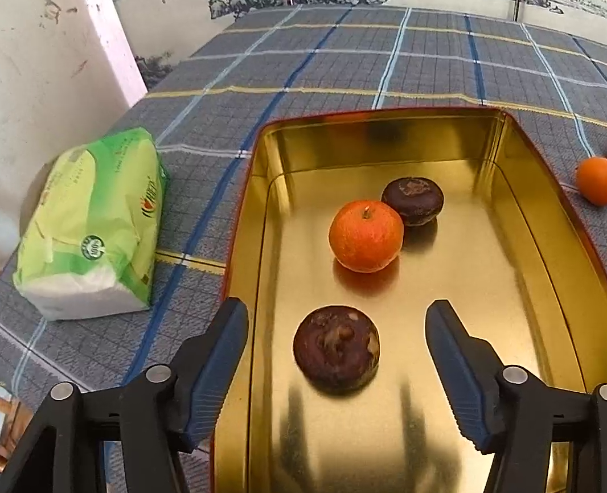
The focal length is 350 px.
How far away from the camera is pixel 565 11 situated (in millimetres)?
445

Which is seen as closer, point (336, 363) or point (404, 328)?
point (336, 363)

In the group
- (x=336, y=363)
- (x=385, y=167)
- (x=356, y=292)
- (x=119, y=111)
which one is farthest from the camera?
(x=119, y=111)

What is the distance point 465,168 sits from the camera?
9.29 inches

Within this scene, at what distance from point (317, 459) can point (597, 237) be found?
0.748ft

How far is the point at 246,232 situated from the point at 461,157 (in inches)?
6.63

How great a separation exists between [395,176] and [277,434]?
0.185 metres

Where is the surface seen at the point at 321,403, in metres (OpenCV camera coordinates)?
(0.007, 0.078, 0.161)

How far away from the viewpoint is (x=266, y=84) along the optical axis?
0.361 metres

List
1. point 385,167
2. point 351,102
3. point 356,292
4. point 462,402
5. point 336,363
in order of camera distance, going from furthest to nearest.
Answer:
point 351,102 > point 385,167 > point 356,292 > point 336,363 > point 462,402

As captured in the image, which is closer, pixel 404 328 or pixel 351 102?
pixel 404 328

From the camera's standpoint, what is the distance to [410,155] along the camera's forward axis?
24.0 cm

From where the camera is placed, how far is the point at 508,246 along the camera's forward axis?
19.4cm

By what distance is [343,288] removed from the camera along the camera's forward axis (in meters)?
0.197

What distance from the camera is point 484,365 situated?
7.7 centimetres

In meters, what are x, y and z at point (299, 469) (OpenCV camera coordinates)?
(-0.004, 0.107, 0.142)

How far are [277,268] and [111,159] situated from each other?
14.3 centimetres

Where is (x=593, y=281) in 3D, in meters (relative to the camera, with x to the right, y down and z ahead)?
(0.141, 0.021, 0.128)

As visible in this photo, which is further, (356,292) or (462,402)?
(356,292)

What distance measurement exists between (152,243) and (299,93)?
0.219 metres

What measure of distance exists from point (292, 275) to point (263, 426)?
90 mm

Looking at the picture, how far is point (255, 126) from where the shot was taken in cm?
31.0

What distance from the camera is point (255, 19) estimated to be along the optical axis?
542 mm
